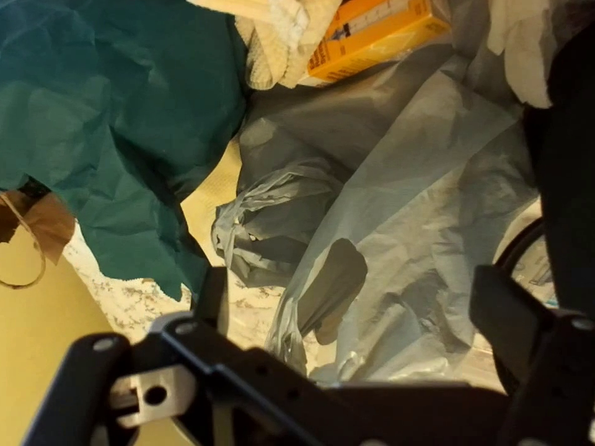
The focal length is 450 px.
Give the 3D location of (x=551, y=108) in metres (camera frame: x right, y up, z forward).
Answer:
(0.181, 0.082, 0.340)

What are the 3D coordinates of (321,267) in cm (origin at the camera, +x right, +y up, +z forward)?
(1.8, -3.4, 34.5)

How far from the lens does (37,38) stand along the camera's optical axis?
0.996 ft

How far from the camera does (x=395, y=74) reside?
41.6 cm

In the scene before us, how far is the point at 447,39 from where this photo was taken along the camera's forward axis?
0.395 m

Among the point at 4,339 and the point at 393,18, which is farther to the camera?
the point at 4,339

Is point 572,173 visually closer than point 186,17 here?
Yes

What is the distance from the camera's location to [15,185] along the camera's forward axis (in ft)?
1.156

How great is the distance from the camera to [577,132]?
0.985 feet

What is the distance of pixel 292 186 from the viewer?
38.8cm

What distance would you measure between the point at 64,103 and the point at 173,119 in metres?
0.089

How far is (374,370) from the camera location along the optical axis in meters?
0.317

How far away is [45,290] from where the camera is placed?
1.023m

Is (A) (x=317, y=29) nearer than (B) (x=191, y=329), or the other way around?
(B) (x=191, y=329)

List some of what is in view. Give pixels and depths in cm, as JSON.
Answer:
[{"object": "glossy orange box", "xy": [382, 40], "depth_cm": 37.0}]

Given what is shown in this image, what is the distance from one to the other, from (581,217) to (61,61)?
1.115ft

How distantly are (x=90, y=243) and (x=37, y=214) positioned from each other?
0.135 meters

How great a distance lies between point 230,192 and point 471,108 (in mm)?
314
